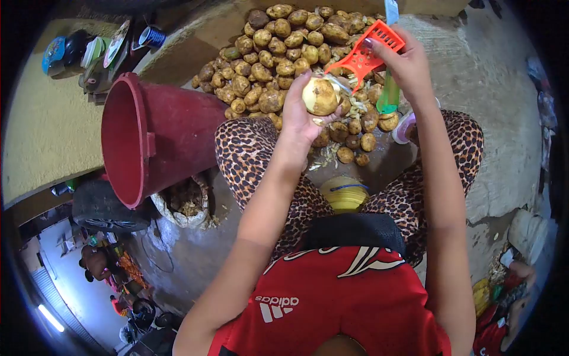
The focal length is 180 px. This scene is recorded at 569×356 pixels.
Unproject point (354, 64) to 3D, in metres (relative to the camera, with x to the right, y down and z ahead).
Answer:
(0.101, -0.160, 0.212)

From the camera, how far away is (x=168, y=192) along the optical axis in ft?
2.96

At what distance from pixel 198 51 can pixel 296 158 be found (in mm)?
697

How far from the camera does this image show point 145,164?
1.204 feet

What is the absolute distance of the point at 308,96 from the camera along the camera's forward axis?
0.27 metres

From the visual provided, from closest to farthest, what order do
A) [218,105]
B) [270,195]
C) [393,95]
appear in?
[393,95] → [270,195] → [218,105]

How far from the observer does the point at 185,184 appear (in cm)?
96.1

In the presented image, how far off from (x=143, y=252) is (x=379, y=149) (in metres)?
2.33

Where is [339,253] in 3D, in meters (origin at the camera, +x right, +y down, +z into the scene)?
(0.081, 0.110, 0.238)

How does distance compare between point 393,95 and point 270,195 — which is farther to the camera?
point 270,195

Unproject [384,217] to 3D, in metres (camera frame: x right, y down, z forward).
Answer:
(0.200, 0.081, 0.317)

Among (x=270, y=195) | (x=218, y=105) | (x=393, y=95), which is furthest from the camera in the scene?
(x=218, y=105)

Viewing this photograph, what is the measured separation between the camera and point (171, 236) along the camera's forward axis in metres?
1.19

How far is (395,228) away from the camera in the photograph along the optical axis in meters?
0.29

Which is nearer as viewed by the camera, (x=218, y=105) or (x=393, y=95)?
(x=393, y=95)

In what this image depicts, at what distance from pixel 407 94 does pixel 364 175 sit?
590 mm

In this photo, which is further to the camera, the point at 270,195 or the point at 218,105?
the point at 218,105

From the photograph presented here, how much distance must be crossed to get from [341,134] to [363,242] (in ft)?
1.65

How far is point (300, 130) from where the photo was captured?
0.28m

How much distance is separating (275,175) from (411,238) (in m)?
0.30

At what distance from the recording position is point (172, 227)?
1150 mm

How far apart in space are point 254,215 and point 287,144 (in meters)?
0.13

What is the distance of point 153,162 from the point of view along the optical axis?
387 millimetres
